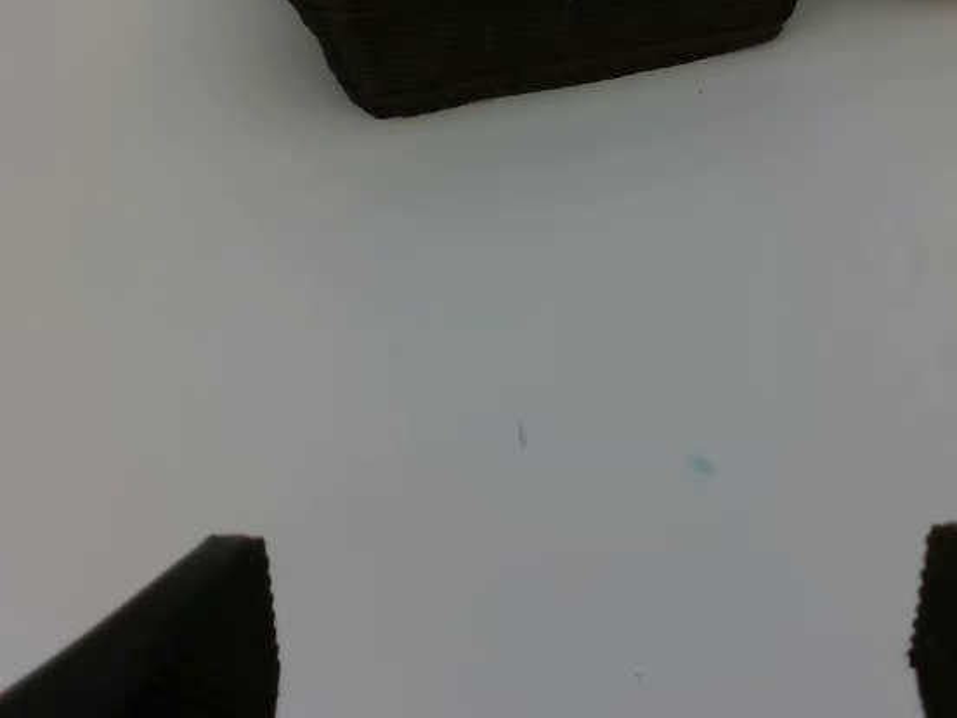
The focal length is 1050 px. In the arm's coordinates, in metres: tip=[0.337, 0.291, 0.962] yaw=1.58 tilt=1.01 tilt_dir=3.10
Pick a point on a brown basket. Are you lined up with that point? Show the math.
Brown basket: pixel (555, 18)
Spot straight below the gripper: below the picture
Offset right in the picture ≈ 0.011 m
Offset up in the picture ≈ 0.342 m
Picture right, in the arm's axes = (cos(yaw), sin(yaw)) = (cos(1.58), sin(1.58)) = (-0.009, 1.000)
Picture up, in the arm's axes = (-sin(yaw), cos(yaw)) = (-1.000, -0.009)
Move = offset right × picture right + offset up × picture up = 0.011 × (-0.009, 1.000) + 0.342 × (-1.000, -0.009) = (-0.342, 0.008) m
Goal = tip + move = (0.337, 0.291) + (-0.342, 0.008) = (-0.005, 0.299) m
Distance to move = √((-0.342)² + 0.008²) = 0.342 m
Lined up (within 0.02 m)? 0.342 ≥ 0.02, so no
